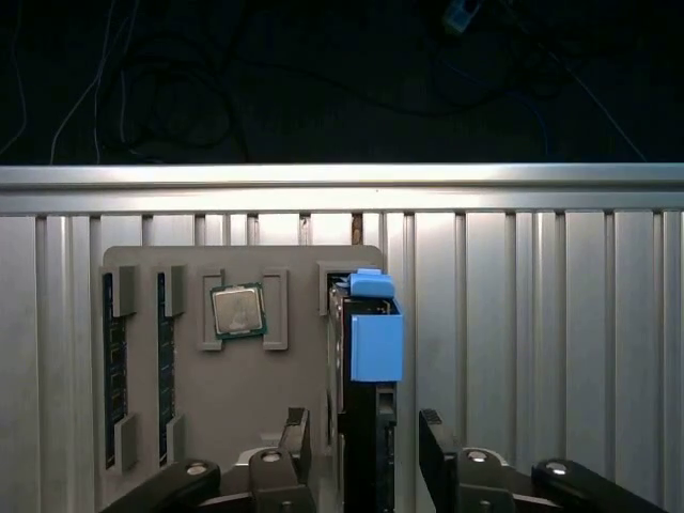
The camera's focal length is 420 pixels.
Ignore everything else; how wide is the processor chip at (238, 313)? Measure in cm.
3.6 cm
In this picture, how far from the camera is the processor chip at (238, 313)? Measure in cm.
30.2 cm
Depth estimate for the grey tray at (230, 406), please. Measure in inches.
12.4 in
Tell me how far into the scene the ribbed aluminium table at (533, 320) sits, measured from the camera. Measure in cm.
33.0 cm
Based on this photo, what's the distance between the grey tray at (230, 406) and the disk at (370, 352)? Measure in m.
0.192 m
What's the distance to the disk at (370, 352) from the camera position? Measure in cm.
16.5 cm
